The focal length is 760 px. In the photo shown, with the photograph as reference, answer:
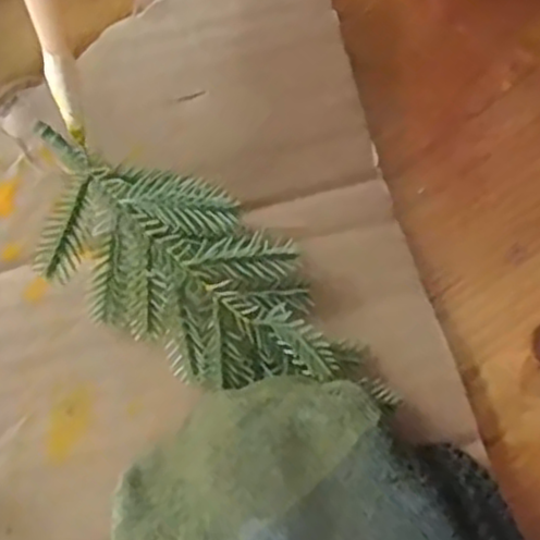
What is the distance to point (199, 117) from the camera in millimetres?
231

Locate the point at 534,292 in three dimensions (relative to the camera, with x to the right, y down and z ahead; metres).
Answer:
(0.080, 0.006, 0.247)

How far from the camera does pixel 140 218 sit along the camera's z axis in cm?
21.4

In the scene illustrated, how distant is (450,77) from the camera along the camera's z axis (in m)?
0.255

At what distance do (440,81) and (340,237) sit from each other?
0.218 feet

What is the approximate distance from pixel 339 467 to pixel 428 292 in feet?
0.241

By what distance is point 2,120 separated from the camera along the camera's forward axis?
0.223 m

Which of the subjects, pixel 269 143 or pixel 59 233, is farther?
pixel 269 143

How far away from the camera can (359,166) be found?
24.0 centimetres

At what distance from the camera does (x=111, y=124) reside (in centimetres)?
22.5

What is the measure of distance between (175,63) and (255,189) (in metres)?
0.047

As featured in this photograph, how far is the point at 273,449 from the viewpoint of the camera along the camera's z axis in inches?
7.54

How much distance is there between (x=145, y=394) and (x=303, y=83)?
0.106 meters

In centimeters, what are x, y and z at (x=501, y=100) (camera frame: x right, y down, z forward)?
(7.6, -5.6, 25.6)

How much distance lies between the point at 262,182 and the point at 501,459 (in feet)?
0.347

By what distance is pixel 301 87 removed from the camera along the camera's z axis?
0.238 m

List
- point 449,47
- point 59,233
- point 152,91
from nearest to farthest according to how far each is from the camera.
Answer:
point 59,233
point 152,91
point 449,47

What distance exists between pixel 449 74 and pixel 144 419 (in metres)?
0.148

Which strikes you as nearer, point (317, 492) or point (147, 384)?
point (317, 492)

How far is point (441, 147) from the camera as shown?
25.1 centimetres

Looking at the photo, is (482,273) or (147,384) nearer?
(147,384)

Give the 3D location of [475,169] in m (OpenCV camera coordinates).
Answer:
(0.065, -0.033, 0.251)

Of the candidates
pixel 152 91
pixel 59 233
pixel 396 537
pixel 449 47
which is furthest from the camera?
pixel 449 47
